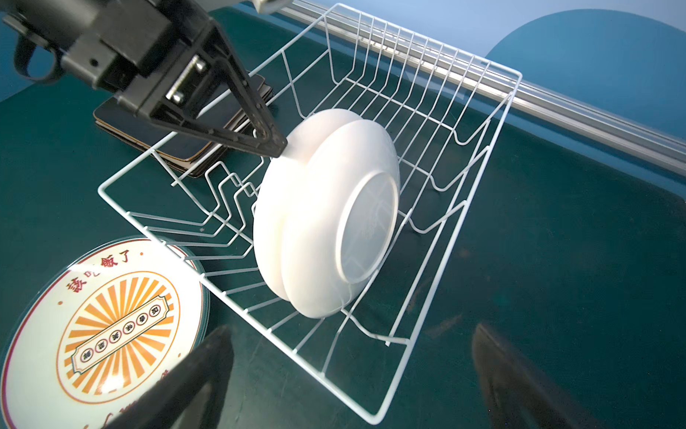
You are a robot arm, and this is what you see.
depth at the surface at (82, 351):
0.293 meters
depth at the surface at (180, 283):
0.322 meters
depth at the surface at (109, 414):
0.269 meters
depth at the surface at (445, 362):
0.304 meters
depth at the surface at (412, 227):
0.368 meters
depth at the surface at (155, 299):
0.316 meters
